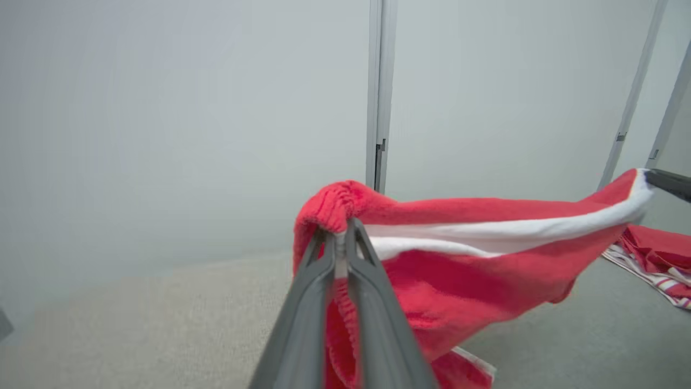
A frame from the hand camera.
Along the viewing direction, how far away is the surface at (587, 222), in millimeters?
137 mm

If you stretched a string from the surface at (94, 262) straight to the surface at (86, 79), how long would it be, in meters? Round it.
0.40 m

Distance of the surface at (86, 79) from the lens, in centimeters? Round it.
48 cm

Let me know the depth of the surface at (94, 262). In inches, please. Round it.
23 in

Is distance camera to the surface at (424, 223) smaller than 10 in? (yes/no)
yes

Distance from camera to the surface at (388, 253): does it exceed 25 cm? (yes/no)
no

